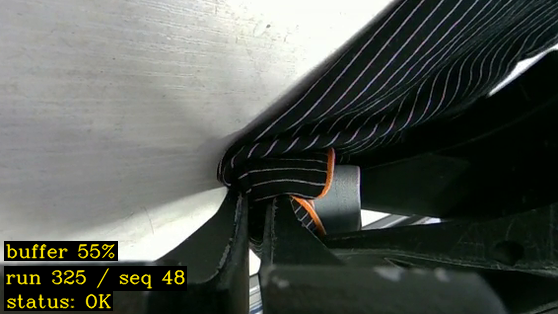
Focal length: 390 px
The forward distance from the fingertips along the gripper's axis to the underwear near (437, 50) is 1.6 inches.
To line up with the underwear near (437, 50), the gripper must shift right.
